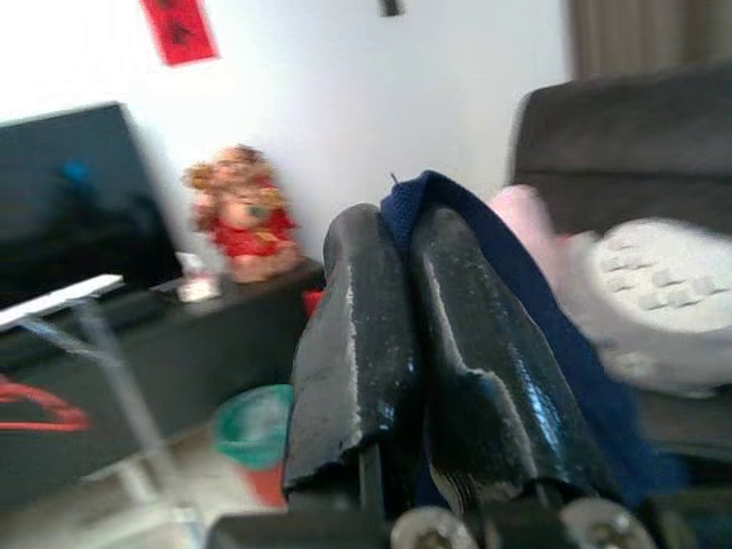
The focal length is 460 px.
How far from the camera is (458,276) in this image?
66mm

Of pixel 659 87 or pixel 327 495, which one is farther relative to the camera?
pixel 659 87

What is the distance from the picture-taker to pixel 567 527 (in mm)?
62

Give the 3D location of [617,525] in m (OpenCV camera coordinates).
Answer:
(0.033, 0.034, 0.061)

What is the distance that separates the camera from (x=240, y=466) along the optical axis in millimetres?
1102

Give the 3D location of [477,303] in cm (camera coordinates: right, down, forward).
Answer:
(1.5, 0.5, 6.3)

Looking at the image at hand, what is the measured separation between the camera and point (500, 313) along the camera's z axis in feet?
0.204

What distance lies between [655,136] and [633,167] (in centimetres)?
6.4

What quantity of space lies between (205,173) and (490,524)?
1.553 meters

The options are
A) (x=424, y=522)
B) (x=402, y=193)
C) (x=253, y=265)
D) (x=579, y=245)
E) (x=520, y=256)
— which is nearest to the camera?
(x=424, y=522)

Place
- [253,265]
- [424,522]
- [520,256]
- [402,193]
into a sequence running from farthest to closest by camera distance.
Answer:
[253,265]
[520,256]
[402,193]
[424,522]

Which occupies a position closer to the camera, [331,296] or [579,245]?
[331,296]

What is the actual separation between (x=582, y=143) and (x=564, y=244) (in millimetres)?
232

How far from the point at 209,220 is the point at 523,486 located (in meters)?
1.576

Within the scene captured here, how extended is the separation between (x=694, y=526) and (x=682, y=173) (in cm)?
93.0

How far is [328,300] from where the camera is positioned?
6.8 centimetres

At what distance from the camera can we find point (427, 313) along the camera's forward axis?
6.4cm

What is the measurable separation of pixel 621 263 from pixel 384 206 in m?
0.735

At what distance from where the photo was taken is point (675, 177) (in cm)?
81.8

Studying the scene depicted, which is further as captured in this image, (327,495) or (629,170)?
(629,170)

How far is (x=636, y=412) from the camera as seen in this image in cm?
11.7

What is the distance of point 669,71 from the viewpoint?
83.2cm

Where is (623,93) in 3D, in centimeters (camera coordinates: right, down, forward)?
(47.8, -32.7, 85.7)
